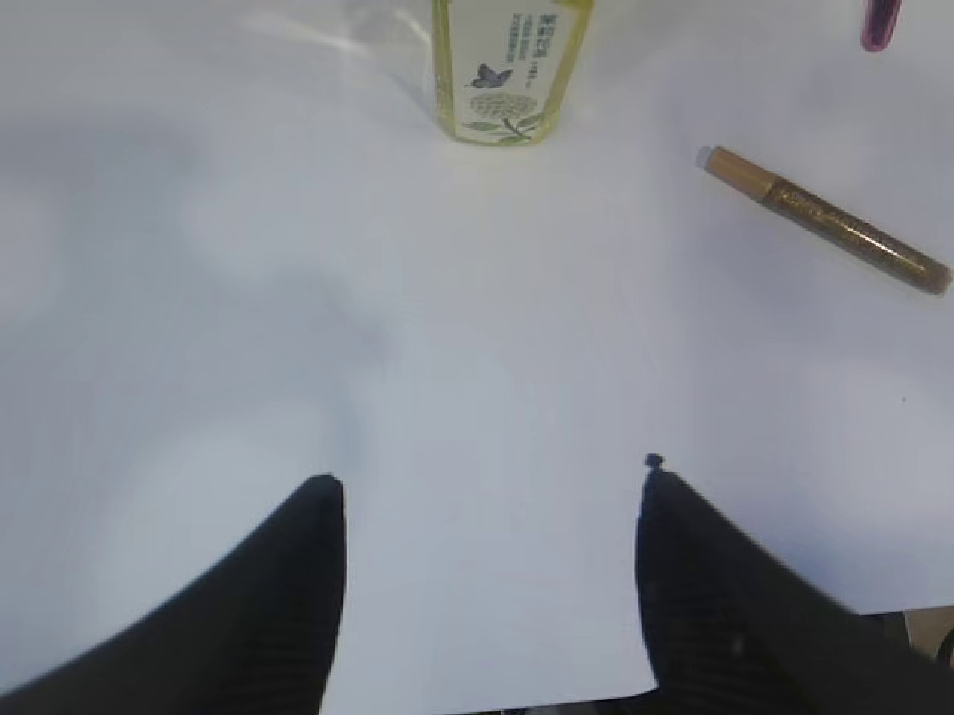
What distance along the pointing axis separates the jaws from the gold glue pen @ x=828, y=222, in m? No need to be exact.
0.25 meters.
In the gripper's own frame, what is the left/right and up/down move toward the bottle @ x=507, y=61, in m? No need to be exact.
Right: 0.01 meters; up: 0.07 meters.
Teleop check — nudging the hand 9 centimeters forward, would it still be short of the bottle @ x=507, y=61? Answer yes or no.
Yes.
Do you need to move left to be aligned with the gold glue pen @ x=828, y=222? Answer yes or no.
No.
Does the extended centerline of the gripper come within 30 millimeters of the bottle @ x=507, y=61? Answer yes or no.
No.
